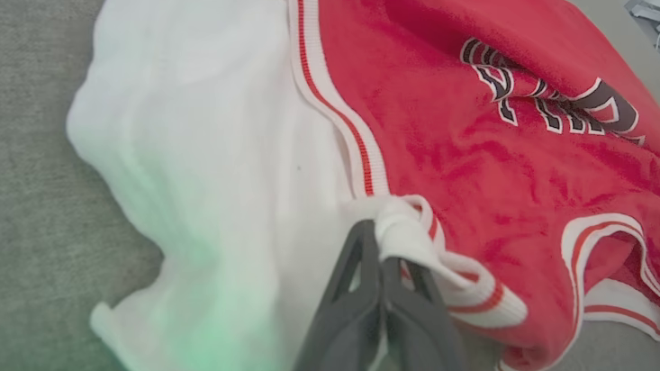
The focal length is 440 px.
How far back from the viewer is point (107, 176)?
0.118 metres

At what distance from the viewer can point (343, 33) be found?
0.569ft

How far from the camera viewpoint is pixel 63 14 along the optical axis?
0.137 meters

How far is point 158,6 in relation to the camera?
134mm

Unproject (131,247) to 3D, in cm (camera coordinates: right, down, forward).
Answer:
(-5.0, 1.6, 12.1)

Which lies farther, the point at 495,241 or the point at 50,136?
the point at 495,241

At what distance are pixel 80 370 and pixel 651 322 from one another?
9.94 inches

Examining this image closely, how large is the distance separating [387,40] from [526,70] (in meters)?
0.079

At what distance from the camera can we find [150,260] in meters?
0.122

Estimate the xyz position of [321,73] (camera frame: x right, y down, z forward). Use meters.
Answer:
(-0.003, -0.040, 0.157)

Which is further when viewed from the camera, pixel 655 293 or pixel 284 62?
pixel 655 293

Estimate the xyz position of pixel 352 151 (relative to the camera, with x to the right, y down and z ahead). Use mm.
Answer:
(7, -11, 143)

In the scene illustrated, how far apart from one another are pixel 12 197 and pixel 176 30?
0.060 metres

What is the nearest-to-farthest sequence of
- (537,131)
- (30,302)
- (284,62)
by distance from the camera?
1. (30,302)
2. (284,62)
3. (537,131)

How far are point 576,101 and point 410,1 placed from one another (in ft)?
0.364

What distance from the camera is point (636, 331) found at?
21.1 centimetres

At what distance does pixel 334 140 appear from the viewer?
14.4 centimetres

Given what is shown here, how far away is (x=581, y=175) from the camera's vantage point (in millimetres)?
215

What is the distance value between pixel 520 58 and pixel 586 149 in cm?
7.2

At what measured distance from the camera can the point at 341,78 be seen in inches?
6.43

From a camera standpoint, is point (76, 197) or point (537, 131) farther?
point (537, 131)

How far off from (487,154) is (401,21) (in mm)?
70

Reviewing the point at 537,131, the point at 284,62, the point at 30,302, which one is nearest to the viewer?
the point at 30,302
